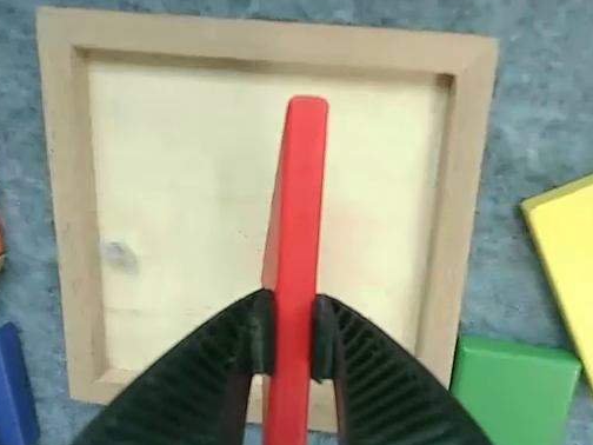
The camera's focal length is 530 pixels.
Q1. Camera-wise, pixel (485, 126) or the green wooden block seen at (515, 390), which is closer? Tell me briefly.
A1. Pixel (485, 126) is nearer.

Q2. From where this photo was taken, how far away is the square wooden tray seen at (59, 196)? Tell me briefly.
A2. Close to 0.160 metres.

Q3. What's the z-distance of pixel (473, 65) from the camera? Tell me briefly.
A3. The depth is 0.134 metres.

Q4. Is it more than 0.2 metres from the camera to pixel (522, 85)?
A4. Nope.

